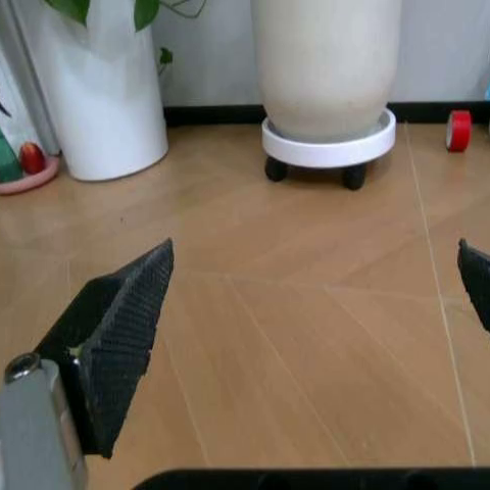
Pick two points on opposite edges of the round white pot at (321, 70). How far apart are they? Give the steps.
Actual size ≈ 34.9 cm
Endpoints: (258, 70), (395, 70)
Apparent size = 395 − 258 = 137 px
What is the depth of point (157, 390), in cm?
48.3
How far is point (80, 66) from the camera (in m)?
0.937
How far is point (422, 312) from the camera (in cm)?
56.1
